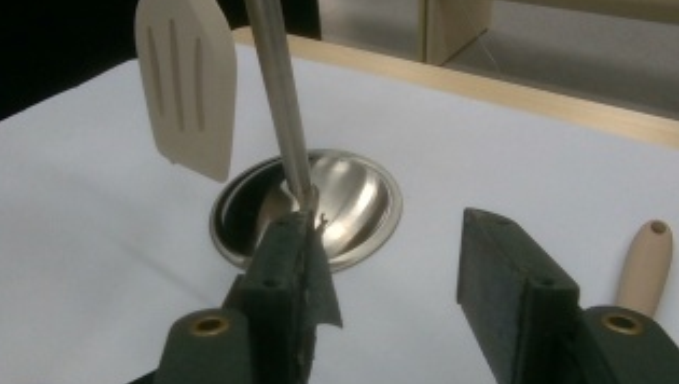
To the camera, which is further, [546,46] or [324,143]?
[546,46]

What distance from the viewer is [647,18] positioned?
4.710ft

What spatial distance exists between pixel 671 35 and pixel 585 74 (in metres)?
0.56

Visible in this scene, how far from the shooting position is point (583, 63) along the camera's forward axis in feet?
6.42

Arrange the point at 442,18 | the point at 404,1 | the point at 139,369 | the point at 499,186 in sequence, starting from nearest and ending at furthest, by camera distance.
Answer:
the point at 139,369, the point at 499,186, the point at 442,18, the point at 404,1

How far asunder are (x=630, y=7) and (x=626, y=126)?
1279 mm

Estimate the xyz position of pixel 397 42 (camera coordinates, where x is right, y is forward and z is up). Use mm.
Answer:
(254, 2065, 648)

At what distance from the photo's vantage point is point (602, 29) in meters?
2.19

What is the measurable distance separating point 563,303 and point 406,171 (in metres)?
0.32

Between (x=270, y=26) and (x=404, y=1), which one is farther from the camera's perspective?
(x=404, y=1)

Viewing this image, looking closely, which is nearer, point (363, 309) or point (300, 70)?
point (363, 309)

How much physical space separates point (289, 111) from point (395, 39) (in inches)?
74.86

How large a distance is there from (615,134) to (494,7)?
2311mm

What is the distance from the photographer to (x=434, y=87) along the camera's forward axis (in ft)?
1.76

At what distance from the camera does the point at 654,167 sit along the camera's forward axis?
36.6 cm

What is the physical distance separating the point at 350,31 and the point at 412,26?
0.937ft

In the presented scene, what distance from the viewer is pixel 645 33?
6.965 ft

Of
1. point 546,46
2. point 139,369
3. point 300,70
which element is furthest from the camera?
point 546,46

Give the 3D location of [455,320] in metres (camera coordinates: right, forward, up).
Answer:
(0.070, 0.274, -0.077)

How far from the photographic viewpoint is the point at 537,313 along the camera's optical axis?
0.238 feet

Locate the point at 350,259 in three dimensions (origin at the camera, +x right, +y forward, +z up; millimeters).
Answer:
(7, 316, -46)

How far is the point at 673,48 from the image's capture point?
1984 millimetres

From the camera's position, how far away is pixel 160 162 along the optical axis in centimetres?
42.9
